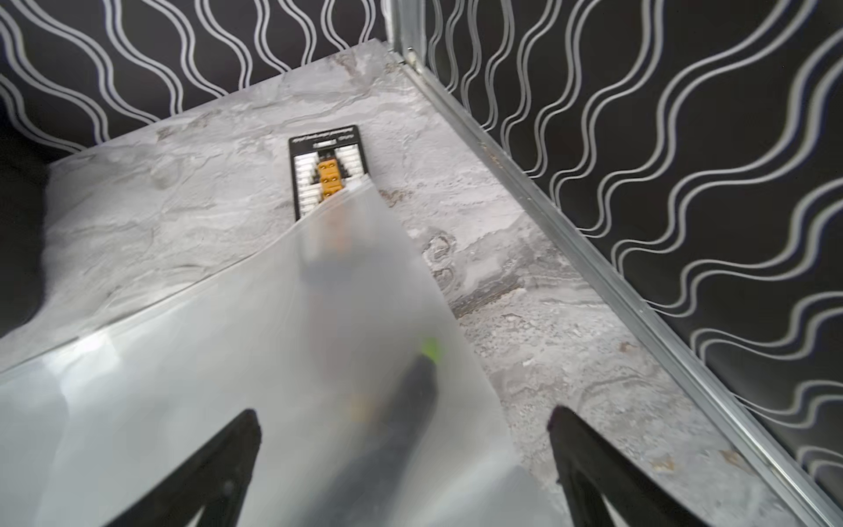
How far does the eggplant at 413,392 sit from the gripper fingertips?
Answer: Roughly 110 mm
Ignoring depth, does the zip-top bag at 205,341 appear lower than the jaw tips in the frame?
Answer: No
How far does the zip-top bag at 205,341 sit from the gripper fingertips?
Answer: Roughly 197 mm
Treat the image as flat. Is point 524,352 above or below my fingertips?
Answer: Above
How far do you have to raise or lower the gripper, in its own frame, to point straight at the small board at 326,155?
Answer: Up 45 mm
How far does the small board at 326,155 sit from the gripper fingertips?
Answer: Roughly 239 mm
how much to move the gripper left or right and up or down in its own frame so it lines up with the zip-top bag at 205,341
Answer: Left 153 mm; down 63 mm
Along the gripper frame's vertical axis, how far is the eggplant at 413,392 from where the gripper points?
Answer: Down 77 mm
